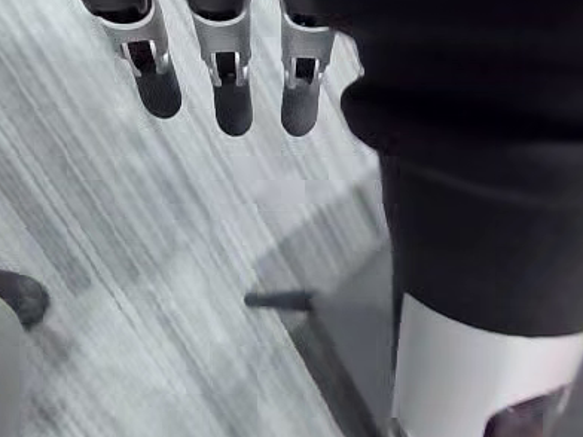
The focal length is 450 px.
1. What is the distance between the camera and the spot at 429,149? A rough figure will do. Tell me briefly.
6cm from the camera.
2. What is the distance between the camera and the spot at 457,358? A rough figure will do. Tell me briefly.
8cm from the camera.
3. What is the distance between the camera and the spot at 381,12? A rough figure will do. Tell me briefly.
6cm from the camera.
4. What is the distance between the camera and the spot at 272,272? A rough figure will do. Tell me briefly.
78cm from the camera.
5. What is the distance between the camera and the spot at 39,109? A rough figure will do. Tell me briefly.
59cm from the camera.
